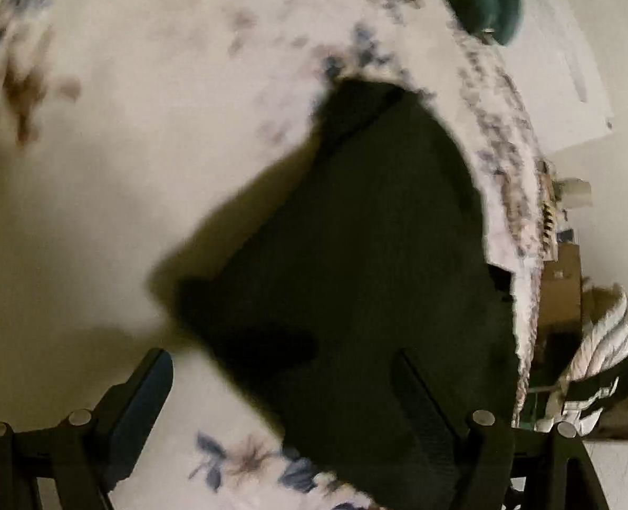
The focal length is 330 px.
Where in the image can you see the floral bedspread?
<119, 168>
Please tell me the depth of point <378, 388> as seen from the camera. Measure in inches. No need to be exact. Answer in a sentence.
Point <378, 388> has a depth from the camera of 7 inches.
